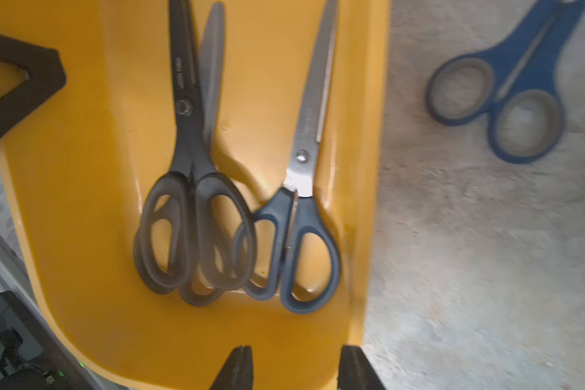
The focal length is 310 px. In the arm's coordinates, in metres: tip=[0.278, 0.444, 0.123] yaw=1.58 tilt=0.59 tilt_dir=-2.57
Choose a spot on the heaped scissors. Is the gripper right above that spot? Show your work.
Heaped scissors: at (298, 189)
Spot straight below the gripper: (348, 282)
Offset right in the picture ≈ -0.028 m
Offset up in the picture ≈ 0.047 m
Picture right, in the arm's axes = (cos(yaw), sin(yaw)) = (cos(1.58), sin(1.58)) = (-0.009, 1.000)
Picture up, in the arm's axes = (-sin(yaw), cos(yaw)) = (-1.000, -0.009)
Move = offset right · picture right + offset up · picture up = -0.028 · (-0.009, 1.000) + 0.047 · (-1.000, -0.009) = (-0.047, -0.028) m
New position = tip + move = (0.278, 0.444) + (-0.047, -0.028) = (0.231, 0.416) m
Length of the move = √((-0.047)² + (-0.028)²) = 0.055 m
Lined up (within 0.02 m)? 0.055 ≥ 0.02, so no
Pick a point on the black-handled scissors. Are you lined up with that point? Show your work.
Black-handled scissors: at (194, 183)
Spot straight below the gripper: (348, 282)
Offset right in the picture ≈ -0.089 m
Offset up in the picture ≈ 0.050 m
Picture right, in the arm's axes = (cos(yaw), sin(yaw)) = (cos(1.58), sin(1.58)) = (-0.009, 1.000)
Picture up, in the arm's axes = (-sin(yaw), cos(yaw)) = (-1.000, -0.009)
Move = offset right · picture right + offset up · picture up = -0.089 · (-0.009, 1.000) + 0.050 · (-1.000, -0.009) = (-0.049, -0.089) m
New position = tip + move = (0.278, 0.444) + (-0.049, -0.089) = (0.229, 0.355) m
Length of the move = √((-0.049)² + (-0.089)²) = 0.102 m
Lined up (within 0.02 m)? 0.102 ≥ 0.02, so no
